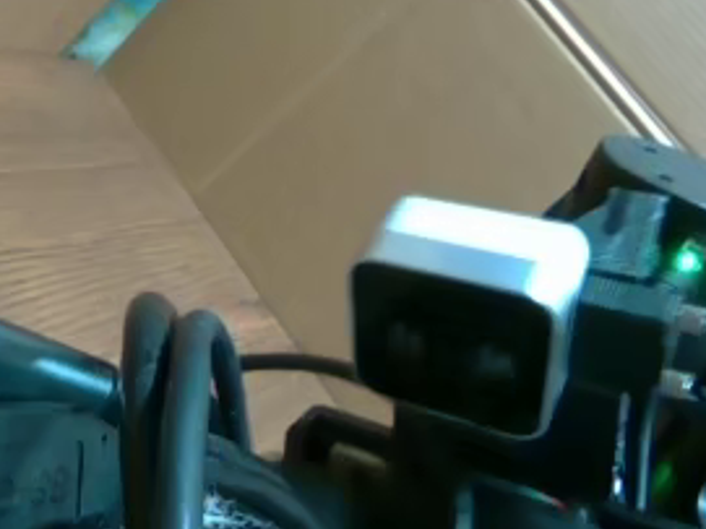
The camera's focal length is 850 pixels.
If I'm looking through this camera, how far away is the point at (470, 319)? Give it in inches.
6.6 in
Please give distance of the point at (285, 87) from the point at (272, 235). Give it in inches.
6.8 in
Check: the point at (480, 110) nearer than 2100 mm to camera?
Yes
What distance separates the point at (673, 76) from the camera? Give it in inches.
33.4 in
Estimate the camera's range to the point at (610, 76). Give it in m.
0.864 m
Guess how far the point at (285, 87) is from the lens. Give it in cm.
97.0 cm
